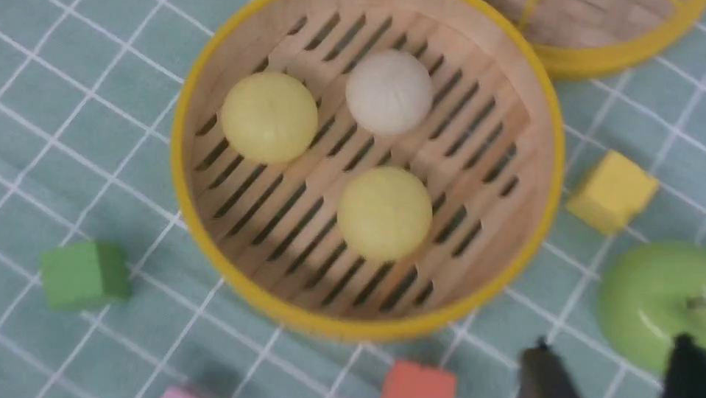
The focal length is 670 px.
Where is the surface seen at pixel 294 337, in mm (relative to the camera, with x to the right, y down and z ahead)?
(-36, 84, 403)

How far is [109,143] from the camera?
443mm

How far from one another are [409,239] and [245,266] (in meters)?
0.10

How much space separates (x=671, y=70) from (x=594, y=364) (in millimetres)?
199

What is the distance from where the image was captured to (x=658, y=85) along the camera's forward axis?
442mm

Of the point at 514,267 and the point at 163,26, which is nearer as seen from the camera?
the point at 514,267

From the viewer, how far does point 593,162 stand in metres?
0.42

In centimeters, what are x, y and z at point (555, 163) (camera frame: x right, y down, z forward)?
(11.7, -2.0, 38.9)

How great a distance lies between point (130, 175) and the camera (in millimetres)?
435

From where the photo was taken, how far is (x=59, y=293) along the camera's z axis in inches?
14.80

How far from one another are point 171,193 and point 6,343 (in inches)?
5.27

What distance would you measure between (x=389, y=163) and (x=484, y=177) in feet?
0.20

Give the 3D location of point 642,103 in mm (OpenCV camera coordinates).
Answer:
(186, -61, 439)

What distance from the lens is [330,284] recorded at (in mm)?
389

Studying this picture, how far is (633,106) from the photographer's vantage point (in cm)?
43.8

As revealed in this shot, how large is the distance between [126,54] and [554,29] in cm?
28.5

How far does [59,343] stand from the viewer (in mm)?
403

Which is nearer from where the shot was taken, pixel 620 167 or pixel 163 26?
pixel 620 167

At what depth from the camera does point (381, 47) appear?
1.392 feet

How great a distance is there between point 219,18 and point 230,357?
0.23 metres
